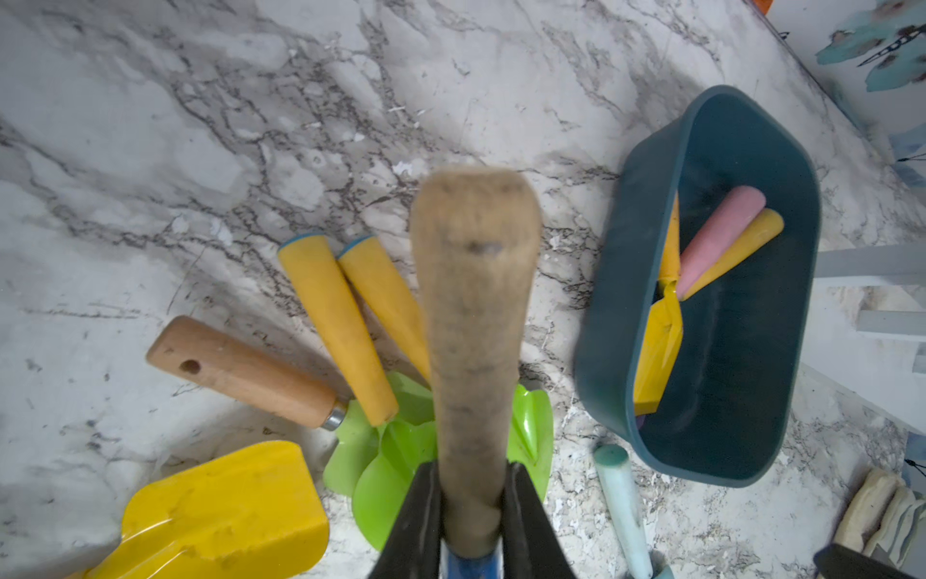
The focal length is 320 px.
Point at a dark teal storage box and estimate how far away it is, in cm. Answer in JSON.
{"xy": [712, 437], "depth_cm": 26.7}
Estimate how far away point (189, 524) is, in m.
0.16
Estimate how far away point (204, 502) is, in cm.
15.6
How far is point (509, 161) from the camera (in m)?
0.23
